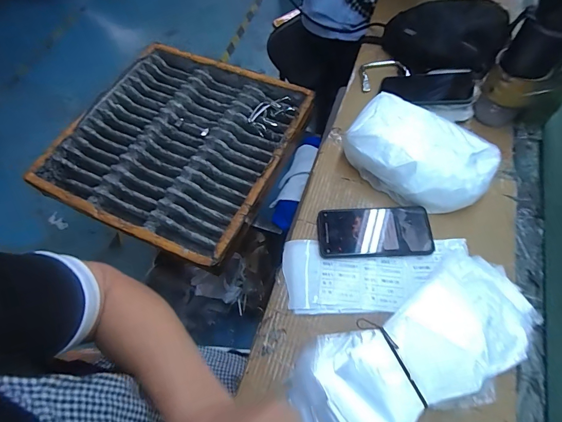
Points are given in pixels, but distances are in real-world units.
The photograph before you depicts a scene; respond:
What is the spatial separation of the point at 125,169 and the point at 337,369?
689 millimetres

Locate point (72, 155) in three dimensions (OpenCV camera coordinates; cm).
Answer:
(-52.6, -14.1, 87.5)

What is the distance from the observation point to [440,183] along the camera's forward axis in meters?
0.488

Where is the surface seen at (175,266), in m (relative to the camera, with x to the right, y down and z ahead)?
(-0.360, 0.188, 1.168)

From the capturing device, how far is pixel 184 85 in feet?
3.226

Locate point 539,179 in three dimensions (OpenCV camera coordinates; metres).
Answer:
(0.422, -0.052, 0.543)

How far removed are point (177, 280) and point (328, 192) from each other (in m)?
0.794

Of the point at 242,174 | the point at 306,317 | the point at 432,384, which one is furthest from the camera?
the point at 242,174

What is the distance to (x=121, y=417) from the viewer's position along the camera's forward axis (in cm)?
26.4

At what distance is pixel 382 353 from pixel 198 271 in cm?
73.1

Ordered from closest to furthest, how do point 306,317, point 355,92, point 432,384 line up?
point 432,384, point 306,317, point 355,92

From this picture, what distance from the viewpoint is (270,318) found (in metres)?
0.464

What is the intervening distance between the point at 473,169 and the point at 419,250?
0.143 m

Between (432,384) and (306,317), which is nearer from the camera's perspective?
(432,384)

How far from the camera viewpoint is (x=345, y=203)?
1.800 ft

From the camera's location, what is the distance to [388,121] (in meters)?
0.507

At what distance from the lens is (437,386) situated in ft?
1.267

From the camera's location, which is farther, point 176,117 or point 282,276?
point 176,117

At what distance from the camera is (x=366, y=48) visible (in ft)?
2.427

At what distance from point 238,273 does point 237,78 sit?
0.591 metres

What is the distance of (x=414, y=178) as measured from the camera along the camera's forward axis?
494 mm

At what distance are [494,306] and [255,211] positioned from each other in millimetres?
539

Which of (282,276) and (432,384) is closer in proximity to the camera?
(432,384)
